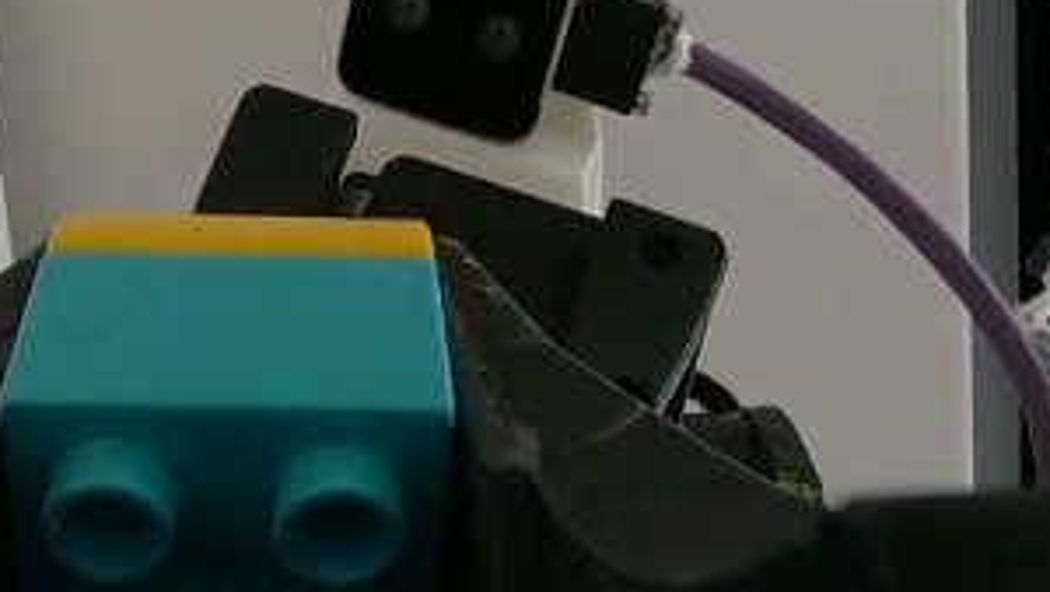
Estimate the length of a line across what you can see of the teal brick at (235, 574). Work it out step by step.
Physical span ≈ 3.3 cm
Opposite edges: (19, 574), (442, 574)
Span in pixels = 442 − 19 = 423 px
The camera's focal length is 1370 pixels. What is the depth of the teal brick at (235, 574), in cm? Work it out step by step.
Depth = focal length × physical span / span in pixels = 1370 × 3.3 / 423 = 10.7 cm
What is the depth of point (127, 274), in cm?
11.5
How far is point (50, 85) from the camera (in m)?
0.768
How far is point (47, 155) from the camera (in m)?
0.775
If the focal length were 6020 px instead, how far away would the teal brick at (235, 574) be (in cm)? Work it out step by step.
Depth = focal length × physical span / span in pixels = 6020 × 3.3 / 423 = 47.0 cm
